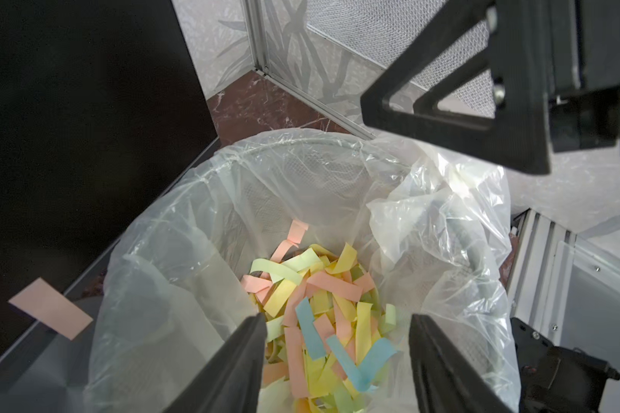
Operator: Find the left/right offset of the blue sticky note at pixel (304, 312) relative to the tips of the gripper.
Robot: 41 millimetres to the left, more or less.
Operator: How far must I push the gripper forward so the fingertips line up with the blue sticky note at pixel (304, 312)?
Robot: The blue sticky note at pixel (304, 312) is 158 millimetres ahead.
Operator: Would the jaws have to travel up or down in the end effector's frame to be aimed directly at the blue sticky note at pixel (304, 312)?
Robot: In the tool frame, pointing straight at the blue sticky note at pixel (304, 312) requires the gripper to move down.
